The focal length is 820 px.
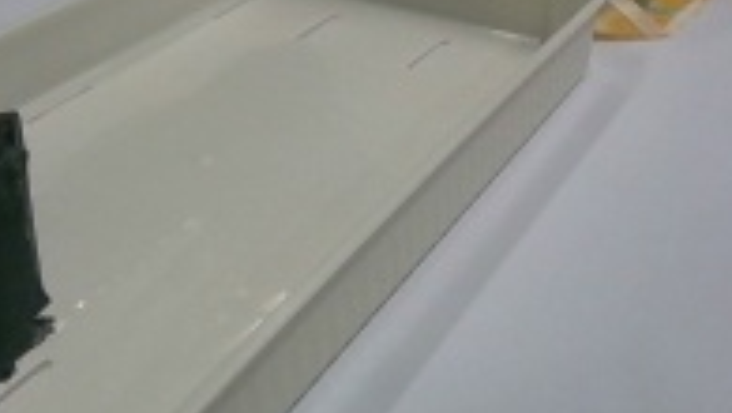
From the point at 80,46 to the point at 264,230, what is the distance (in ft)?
0.488

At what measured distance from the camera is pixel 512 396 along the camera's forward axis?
8.93 inches

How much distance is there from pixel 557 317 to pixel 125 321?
13.0 cm

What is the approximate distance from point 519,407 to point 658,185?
11.5 centimetres

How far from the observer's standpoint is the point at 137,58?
0.384m

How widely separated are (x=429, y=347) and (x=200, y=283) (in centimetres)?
7.7

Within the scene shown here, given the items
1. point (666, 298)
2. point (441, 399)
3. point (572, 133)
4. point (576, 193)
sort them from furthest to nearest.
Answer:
point (572, 133)
point (576, 193)
point (666, 298)
point (441, 399)

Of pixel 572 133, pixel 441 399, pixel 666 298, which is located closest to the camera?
pixel 441 399

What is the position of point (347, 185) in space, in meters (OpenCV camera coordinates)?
(-0.007, -0.008, 0.303)

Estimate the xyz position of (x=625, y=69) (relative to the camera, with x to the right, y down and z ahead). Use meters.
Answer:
(0.117, -0.062, 0.365)

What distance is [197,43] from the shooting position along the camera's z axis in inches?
15.71

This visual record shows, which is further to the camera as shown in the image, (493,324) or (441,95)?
(441,95)

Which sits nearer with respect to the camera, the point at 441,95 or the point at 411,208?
the point at 411,208

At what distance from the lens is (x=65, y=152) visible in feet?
1.072

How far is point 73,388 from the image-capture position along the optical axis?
23.2 cm

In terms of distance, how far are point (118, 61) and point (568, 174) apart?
213 millimetres

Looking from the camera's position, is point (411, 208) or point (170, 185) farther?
point (170, 185)

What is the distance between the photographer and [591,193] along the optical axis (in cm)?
29.5

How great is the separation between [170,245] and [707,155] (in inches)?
7.90

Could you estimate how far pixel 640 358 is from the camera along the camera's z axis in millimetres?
235

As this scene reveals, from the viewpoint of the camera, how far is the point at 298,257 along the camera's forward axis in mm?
273

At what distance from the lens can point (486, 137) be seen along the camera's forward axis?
0.279m

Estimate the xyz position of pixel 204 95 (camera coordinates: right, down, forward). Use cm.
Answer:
(-7.1, -4.9, 35.7)
